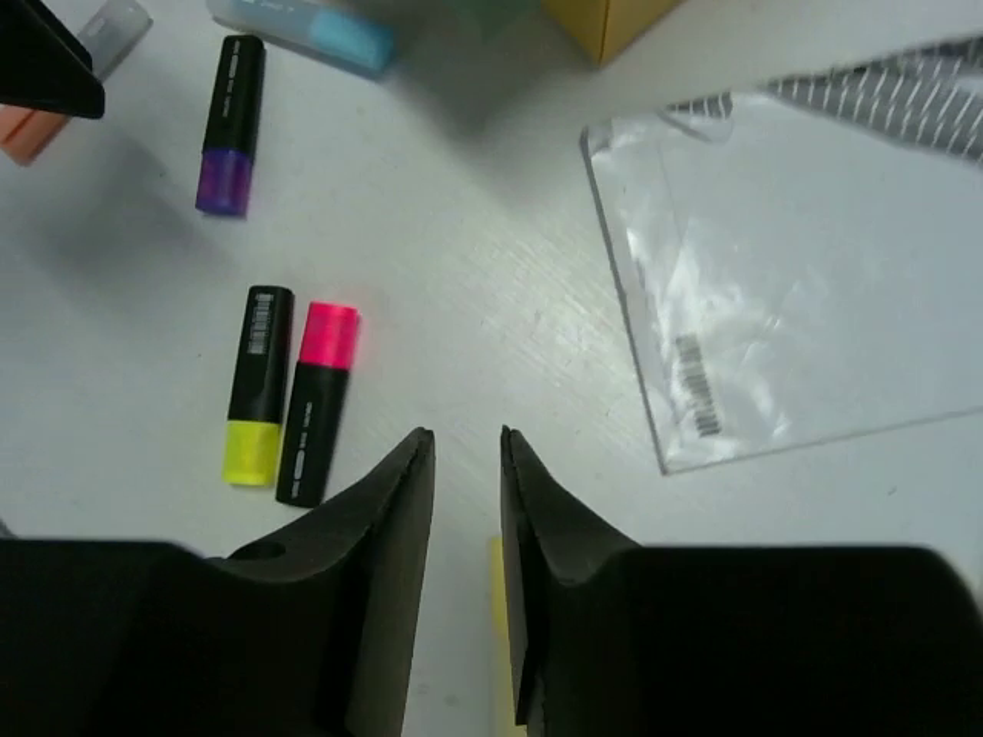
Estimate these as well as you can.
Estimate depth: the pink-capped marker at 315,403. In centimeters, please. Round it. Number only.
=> 31
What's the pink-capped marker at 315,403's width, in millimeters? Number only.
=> 28
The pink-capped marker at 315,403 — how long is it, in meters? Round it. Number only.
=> 0.10
